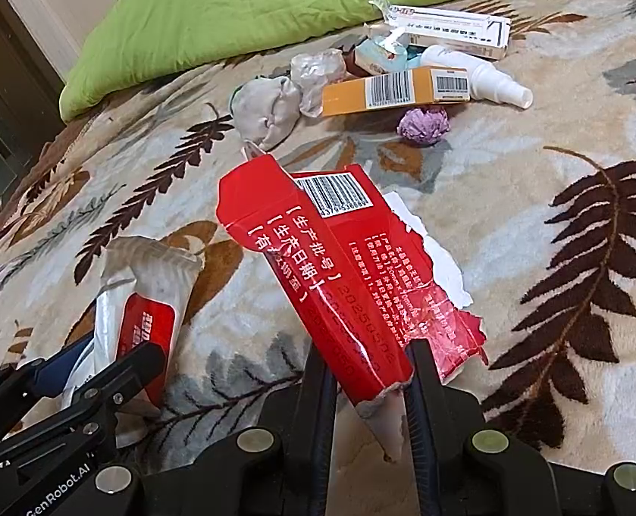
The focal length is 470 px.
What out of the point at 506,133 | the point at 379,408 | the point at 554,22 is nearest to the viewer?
the point at 379,408

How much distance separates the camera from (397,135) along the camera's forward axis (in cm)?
31.9

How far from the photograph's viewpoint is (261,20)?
1.821ft

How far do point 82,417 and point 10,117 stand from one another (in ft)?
3.960

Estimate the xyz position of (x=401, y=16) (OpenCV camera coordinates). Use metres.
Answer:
(0.067, -0.204, 0.351)

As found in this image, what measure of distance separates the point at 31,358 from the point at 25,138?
1.018 meters

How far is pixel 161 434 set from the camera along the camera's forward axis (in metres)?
0.225

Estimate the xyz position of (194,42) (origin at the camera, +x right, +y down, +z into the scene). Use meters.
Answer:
(-0.186, -0.308, 0.610)

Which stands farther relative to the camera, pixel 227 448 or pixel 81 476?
pixel 81 476

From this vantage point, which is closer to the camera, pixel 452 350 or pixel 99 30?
pixel 452 350

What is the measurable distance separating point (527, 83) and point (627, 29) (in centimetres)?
11.3

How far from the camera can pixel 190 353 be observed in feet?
0.829

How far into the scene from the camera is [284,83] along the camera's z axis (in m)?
0.360

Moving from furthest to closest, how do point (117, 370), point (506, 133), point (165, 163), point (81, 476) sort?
1. point (165, 163)
2. point (506, 133)
3. point (117, 370)
4. point (81, 476)

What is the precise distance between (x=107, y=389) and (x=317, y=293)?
0.131 m

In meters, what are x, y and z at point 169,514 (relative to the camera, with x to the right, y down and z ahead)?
(-0.025, 0.042, 0.066)

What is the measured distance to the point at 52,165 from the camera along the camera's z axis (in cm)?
71.9

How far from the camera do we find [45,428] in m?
0.157

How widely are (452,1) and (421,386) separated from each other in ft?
1.616

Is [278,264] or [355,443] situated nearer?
[278,264]

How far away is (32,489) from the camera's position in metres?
0.125

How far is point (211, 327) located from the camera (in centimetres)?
25.9

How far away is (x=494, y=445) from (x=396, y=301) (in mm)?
51
